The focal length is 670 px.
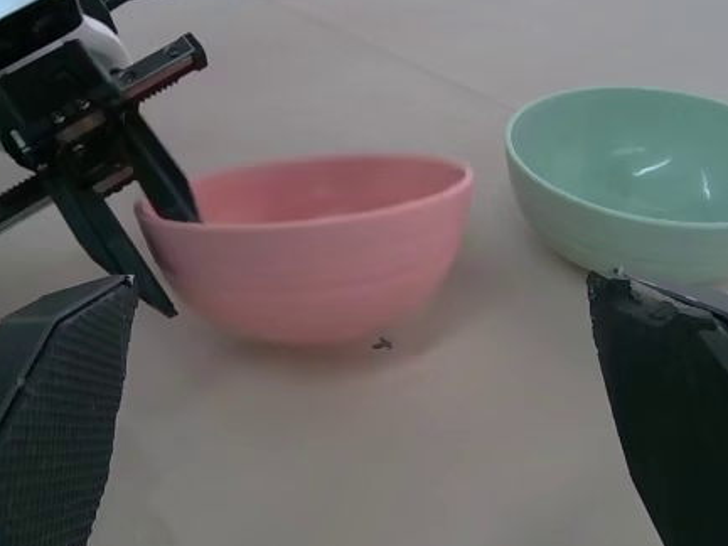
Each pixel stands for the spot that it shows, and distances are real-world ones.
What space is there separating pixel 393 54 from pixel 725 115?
27.1 cm

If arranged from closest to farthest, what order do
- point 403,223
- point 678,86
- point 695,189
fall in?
1. point 403,223
2. point 695,189
3. point 678,86

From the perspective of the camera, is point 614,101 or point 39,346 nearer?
point 39,346

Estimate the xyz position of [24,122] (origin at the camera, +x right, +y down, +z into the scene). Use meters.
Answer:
(-0.117, -0.052, 0.216)

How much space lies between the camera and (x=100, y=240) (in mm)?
243

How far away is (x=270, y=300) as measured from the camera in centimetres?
23.6

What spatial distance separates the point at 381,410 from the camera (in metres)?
0.26

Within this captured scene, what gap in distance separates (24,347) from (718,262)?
286 millimetres

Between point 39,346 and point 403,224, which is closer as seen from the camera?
point 39,346

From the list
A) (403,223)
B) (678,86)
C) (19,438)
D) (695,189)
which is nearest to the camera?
(19,438)

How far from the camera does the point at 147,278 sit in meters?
0.26

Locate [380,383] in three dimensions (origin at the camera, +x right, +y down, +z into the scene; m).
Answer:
(0.006, 0.044, 0.274)

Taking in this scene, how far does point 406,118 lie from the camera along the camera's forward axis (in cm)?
45.6

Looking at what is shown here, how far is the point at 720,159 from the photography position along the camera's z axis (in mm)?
358

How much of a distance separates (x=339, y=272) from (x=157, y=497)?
10.1cm

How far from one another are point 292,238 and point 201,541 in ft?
0.34

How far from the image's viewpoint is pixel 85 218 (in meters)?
0.24

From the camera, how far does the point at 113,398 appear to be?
8.9 centimetres

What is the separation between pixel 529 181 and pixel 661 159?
0.11m

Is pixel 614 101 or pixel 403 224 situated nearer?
pixel 403 224

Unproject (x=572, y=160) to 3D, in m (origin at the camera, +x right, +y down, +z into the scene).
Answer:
(0.109, -0.060, 0.361)

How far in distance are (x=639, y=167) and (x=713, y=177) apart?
0.116 ft

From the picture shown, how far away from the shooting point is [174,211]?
24.2 centimetres
